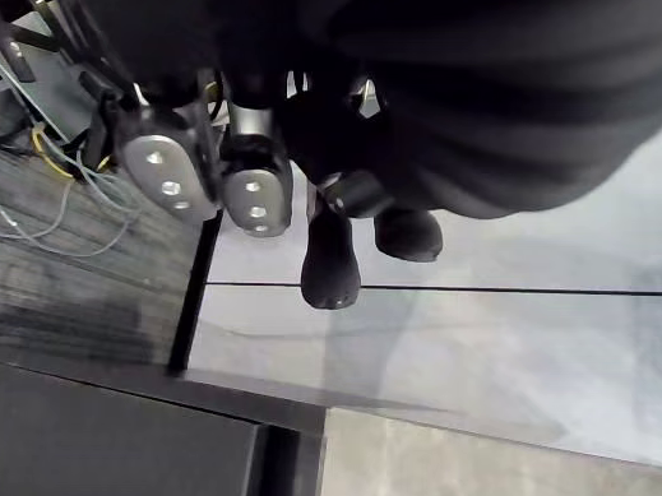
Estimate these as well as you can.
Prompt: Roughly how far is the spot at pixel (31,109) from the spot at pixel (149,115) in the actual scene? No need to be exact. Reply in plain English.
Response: Just about 70 centimetres.

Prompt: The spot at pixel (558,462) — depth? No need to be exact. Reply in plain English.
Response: Somewhere near 17 centimetres.

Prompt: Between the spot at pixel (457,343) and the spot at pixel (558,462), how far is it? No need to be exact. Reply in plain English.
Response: I get 47 centimetres.

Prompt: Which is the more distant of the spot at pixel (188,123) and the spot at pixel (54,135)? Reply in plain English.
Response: The spot at pixel (54,135), I'd say.

